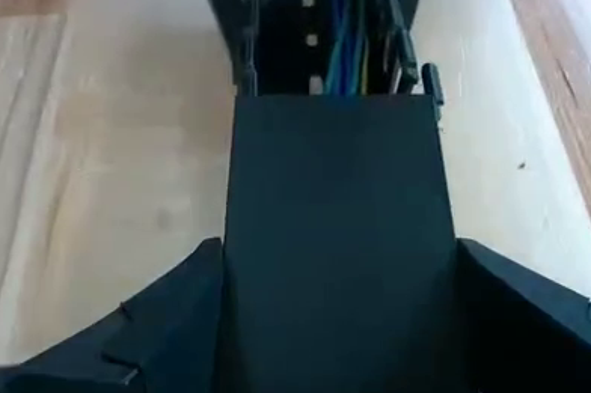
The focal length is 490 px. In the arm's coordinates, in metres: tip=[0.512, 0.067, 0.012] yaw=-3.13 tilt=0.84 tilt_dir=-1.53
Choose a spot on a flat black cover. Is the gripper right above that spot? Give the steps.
Flat black cover: at (338, 247)
Where the gripper would land: (358, 267)
Error right in the image ≈ -0.004 m
Error up in the image ≈ -0.001 m
Image right, in the arm's axes = (cos(yaw), sin(yaw)) = (cos(-3.13), sin(-3.13)) = (-1.000, -0.012)
Image up, in the arm's axes = (-sin(yaw), cos(yaw)) = (0.012, -1.000)
Move = error right × image right + error up × image up = -0.004 × (-1.000, -0.012) + (-0.001) × (0.012, -1.000) = (0.004, 0.001) m
Goal = tip + move = (0.512, 0.067) + (0.004, 0.001) = (0.516, 0.068) m
Length of the move = √(0.004² + 0.001²) = 0.004 m
Lined up (within 0.02 m)? 0.004 < 0.02, so yes
